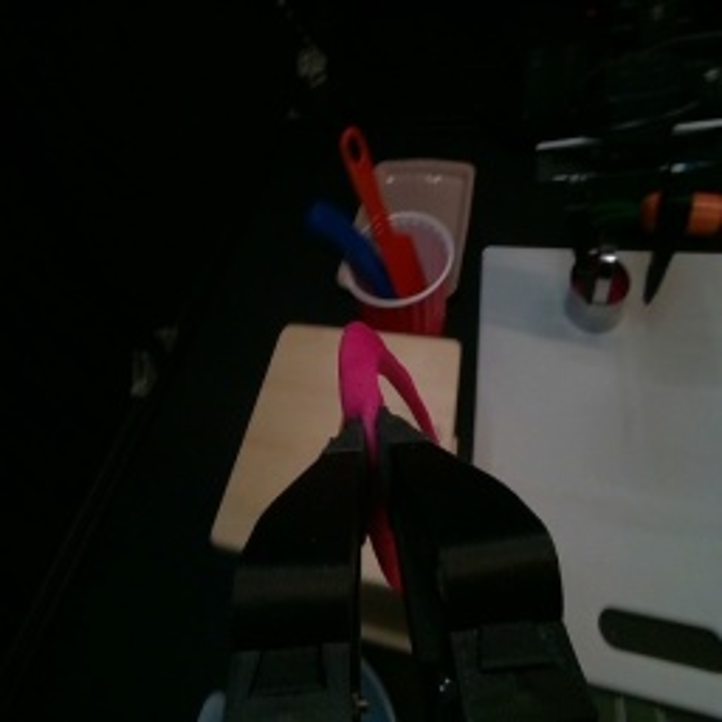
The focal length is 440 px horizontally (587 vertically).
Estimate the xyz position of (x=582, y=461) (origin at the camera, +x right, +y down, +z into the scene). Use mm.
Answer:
(193, 62, 385)

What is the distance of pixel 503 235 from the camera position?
54.3 centimetres

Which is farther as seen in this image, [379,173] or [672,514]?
[379,173]

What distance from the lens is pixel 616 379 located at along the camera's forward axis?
1.384ft

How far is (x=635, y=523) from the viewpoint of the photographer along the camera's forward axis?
353mm

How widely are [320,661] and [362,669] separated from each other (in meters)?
0.243

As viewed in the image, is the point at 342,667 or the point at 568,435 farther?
the point at 568,435

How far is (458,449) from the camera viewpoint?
40.8 centimetres

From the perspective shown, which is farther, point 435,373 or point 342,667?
point 435,373

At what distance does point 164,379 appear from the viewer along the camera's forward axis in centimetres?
50.3

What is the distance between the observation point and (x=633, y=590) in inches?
12.96

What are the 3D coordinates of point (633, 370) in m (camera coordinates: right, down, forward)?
(0.261, 0.003, 0.423)

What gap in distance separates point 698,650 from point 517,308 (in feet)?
0.892

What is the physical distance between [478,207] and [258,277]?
0.295 m

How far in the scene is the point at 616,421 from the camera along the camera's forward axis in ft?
1.311

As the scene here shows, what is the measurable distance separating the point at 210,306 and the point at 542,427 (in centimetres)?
40.3

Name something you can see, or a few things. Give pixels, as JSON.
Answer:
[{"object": "dough", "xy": [368, 393]}]

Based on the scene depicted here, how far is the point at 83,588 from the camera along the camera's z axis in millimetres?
396
